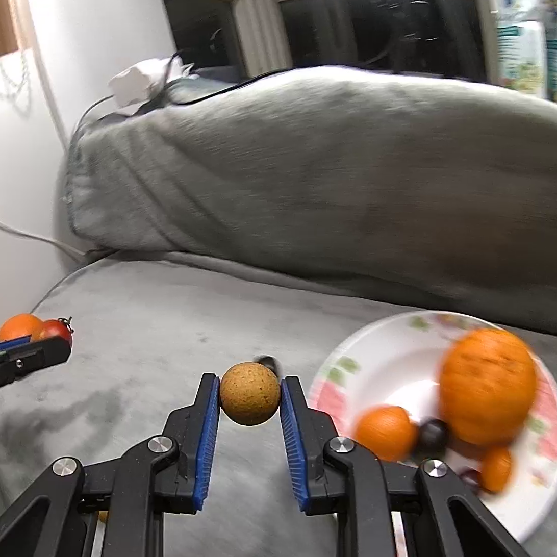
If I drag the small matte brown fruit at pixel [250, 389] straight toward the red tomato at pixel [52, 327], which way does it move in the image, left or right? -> left
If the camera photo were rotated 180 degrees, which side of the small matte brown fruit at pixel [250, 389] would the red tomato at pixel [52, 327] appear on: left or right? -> right
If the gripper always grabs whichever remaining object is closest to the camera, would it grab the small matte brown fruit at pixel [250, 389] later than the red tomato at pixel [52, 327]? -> no
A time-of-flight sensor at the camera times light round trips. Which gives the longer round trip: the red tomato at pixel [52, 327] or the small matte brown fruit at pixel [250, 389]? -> the red tomato
